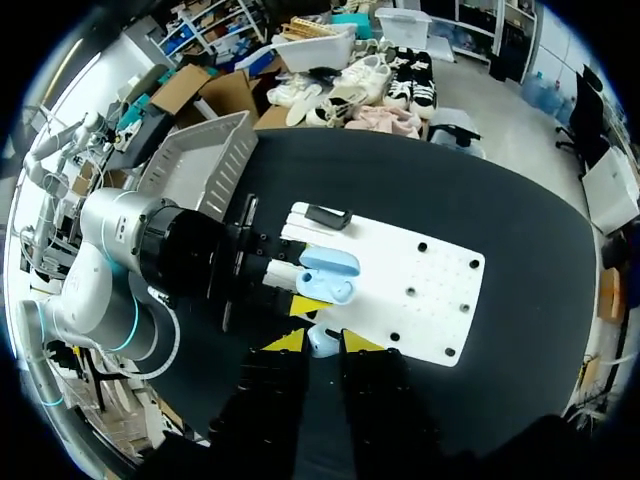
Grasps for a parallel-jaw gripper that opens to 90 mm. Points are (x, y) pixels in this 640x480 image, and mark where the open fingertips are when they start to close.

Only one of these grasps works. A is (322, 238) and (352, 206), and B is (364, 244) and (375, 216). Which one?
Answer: A

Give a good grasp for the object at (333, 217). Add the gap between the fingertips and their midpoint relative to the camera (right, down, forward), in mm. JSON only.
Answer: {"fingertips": [[326, 235], [335, 208]], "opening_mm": 43, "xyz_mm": [9, -41, 294]}

